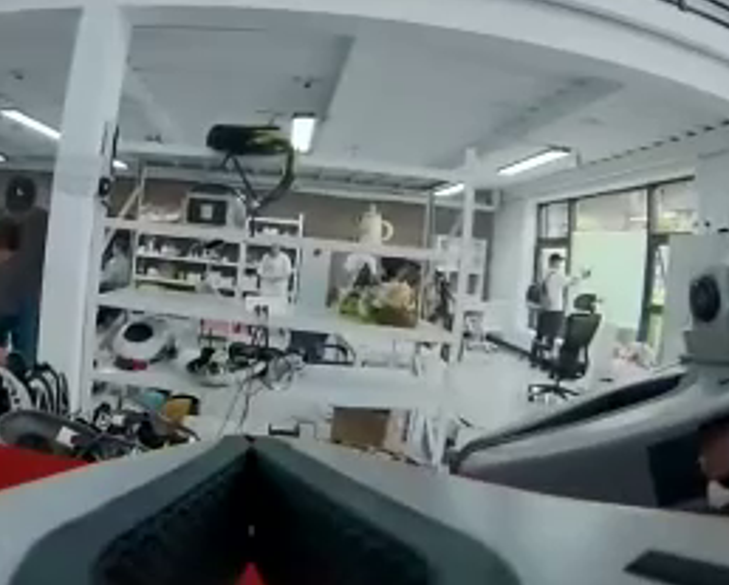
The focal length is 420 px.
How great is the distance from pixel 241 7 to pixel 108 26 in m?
0.753

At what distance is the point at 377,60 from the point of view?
294.4 cm

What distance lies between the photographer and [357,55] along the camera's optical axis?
110.42 inches

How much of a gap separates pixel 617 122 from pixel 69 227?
4820 millimetres

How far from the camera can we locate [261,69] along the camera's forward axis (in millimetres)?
3207

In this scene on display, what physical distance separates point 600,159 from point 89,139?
19.453 ft

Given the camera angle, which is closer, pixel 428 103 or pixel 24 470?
pixel 24 470

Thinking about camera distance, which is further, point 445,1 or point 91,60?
point 445,1

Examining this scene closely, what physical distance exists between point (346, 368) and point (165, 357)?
1.158 m

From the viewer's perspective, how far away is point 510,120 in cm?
423.2

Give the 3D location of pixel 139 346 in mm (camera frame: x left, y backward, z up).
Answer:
(1246, -2194, -337)

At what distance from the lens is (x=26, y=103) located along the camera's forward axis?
12.009 ft

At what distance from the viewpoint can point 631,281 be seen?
537.2 centimetres

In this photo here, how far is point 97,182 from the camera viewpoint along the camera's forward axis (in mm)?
1830

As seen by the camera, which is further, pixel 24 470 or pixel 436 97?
pixel 436 97

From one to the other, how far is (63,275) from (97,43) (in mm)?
1299

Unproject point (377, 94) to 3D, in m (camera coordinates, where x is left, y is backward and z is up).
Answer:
(-0.174, -3.682, 1.785)

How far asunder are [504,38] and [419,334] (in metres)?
1.685

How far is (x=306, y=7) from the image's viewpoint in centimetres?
191.6

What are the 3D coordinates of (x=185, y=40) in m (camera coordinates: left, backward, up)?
(1.281, -2.655, 1.902)

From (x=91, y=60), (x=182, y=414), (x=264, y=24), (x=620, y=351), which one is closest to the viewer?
(x=91, y=60)

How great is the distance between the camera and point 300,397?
225.1cm

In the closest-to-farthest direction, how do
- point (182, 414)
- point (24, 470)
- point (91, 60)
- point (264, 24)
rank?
point (24, 470) → point (91, 60) → point (264, 24) → point (182, 414)
